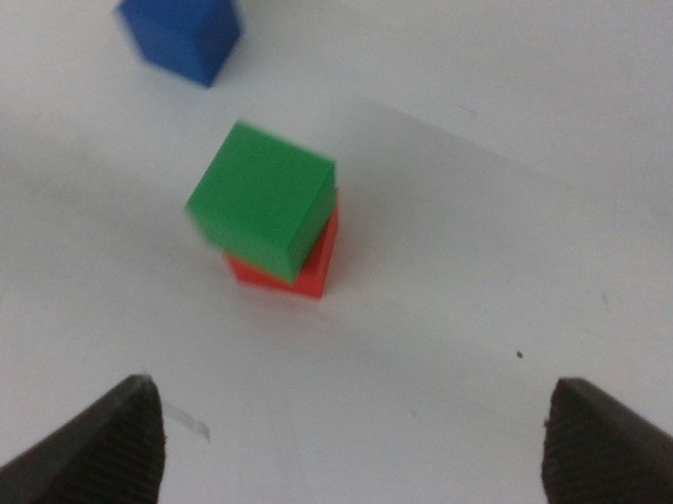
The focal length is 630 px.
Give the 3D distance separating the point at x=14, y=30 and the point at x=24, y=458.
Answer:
~430 millimeters
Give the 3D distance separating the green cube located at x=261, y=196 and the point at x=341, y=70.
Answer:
~166 millimeters
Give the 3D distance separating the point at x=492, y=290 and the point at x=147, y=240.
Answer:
~208 millimeters
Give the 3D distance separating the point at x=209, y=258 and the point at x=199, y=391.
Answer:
~78 millimeters
